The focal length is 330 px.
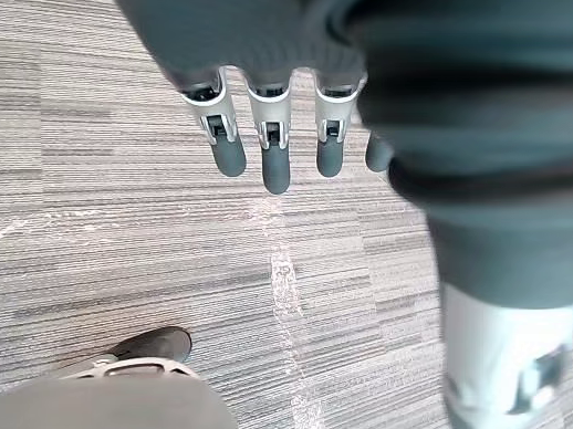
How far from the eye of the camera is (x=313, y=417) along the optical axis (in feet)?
1.816

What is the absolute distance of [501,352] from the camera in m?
0.064

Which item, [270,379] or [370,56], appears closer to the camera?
[370,56]

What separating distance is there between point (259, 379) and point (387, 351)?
0.846ft

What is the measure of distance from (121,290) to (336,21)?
20.81 inches

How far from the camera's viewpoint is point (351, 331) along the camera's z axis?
611 mm

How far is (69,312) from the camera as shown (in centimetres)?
47.5

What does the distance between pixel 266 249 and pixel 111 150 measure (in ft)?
0.958

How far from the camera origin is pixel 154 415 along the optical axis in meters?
0.192

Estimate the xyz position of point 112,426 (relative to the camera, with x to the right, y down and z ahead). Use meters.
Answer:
(-0.091, 0.110, 0.172)

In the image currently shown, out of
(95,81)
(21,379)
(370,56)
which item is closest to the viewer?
(370,56)

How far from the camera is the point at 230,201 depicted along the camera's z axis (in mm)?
586

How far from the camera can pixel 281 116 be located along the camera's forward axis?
0.472 feet

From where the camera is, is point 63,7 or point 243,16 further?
point 63,7

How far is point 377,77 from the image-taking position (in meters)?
0.057

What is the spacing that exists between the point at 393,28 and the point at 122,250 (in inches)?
21.17

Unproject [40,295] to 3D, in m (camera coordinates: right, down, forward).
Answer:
(-0.340, 0.113, 0.469)

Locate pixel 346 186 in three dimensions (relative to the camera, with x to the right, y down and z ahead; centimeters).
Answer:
(12.4, -5.7, 67.9)

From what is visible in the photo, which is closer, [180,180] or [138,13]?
[138,13]

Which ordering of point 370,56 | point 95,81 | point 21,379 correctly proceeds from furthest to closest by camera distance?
point 95,81, point 21,379, point 370,56

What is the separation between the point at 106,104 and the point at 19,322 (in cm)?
34.3

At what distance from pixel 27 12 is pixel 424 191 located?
0.714m

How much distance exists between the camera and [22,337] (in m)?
0.452
